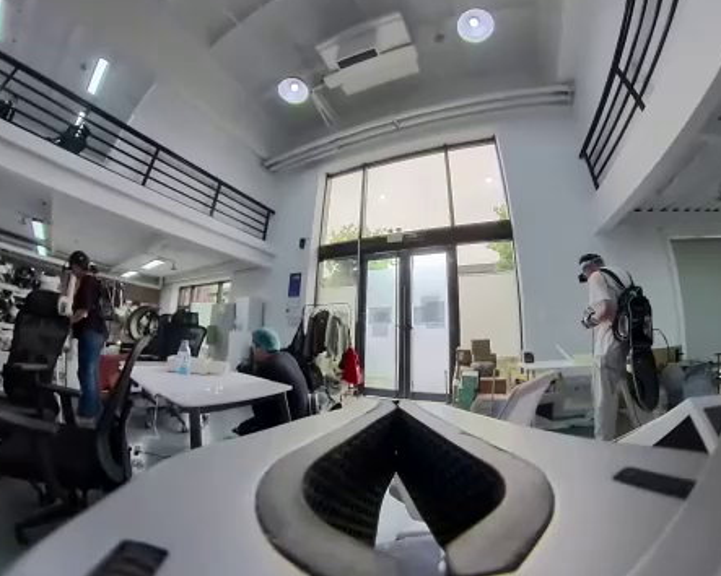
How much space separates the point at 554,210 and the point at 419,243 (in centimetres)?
226.1

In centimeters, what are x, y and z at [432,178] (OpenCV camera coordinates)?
(130.8, -206.1, 419.2)

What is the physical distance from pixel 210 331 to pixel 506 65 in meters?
8.437

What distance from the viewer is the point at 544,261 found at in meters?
2.969

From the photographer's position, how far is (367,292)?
4436 millimetres

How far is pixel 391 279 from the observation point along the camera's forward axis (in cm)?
426.1

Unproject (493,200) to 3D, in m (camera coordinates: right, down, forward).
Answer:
(2.219, -1.469, 3.600)

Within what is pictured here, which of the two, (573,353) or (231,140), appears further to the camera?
(231,140)

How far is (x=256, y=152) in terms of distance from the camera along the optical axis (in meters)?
4.976

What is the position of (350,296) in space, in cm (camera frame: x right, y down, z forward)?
(-18.3, 16.6, 453.5)

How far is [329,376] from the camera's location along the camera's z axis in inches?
151.82

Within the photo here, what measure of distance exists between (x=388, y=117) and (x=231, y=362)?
5617 millimetres

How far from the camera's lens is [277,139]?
5.363m

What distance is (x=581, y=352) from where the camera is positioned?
101.07 inches

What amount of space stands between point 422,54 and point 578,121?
3.068 meters

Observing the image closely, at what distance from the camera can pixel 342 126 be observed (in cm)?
473.1

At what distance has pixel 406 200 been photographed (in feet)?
14.265

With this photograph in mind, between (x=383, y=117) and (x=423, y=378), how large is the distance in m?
4.673

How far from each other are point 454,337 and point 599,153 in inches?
142.39

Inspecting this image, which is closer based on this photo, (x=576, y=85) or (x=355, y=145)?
(x=576, y=85)
